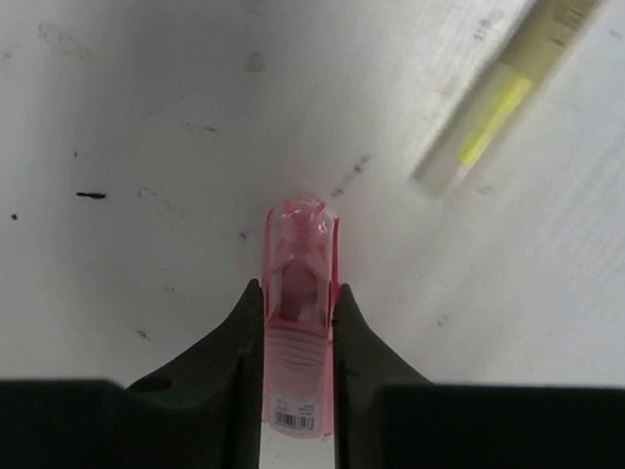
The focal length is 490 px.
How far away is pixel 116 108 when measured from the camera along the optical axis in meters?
0.137

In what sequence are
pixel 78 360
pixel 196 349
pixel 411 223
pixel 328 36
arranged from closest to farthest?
pixel 196 349
pixel 328 36
pixel 411 223
pixel 78 360

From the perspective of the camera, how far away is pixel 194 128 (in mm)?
138

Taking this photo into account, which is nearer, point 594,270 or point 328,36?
point 328,36

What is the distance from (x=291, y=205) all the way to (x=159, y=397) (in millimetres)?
82

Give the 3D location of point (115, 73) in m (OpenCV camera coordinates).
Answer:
(-0.053, -0.044, 0.133)

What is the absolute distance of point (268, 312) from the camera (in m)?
0.119

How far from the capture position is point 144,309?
0.547 feet

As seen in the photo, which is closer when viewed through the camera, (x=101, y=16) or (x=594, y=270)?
(x=101, y=16)

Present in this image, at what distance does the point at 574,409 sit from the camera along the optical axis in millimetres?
32

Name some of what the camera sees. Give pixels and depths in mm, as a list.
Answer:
- pink capsule [300, 347]: 135 mm
- yellow stick [524, 58]: 121 mm

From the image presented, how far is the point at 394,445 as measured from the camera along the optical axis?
0.105 ft

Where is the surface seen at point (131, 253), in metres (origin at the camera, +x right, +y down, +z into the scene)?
(-0.058, 0.006, 0.158)

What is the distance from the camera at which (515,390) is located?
3.4 centimetres

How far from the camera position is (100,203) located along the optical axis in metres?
0.151

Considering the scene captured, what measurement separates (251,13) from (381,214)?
65 millimetres

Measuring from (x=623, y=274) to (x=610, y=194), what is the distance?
0.028m

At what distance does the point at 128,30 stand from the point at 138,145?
0.101ft
